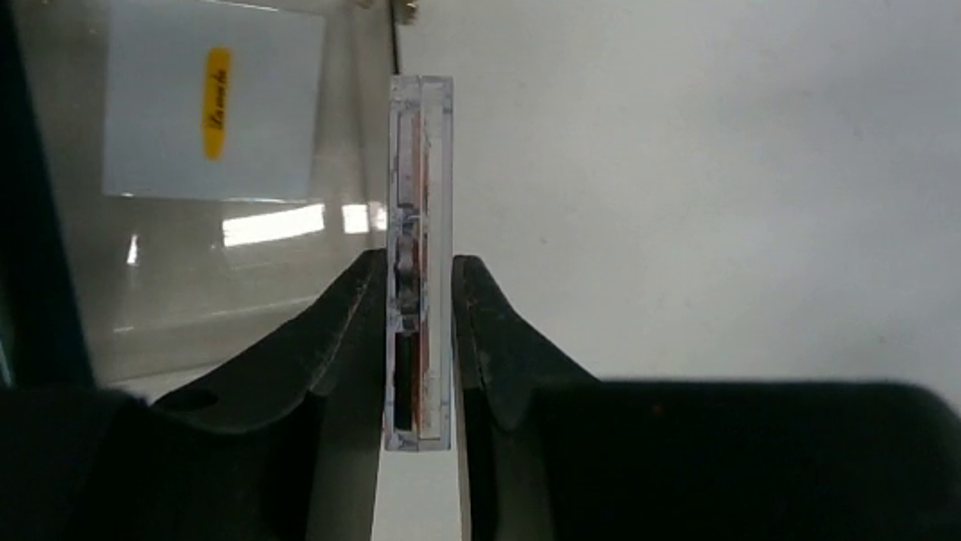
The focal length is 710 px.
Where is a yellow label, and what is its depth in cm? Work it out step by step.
Location: (218, 67)
Endpoints: (211, 159), (220, 48)
Span in the image = sqrt((220 - 211)^2 + (159 - 48)^2) = 111 px
Physical span ≈ 4.4 cm
Depth = focal length * physical span / span in the image = 710 * 4.4 / 111 = 28.1 cm
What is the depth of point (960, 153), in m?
0.39
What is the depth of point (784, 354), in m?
0.39
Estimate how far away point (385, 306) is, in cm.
13.2
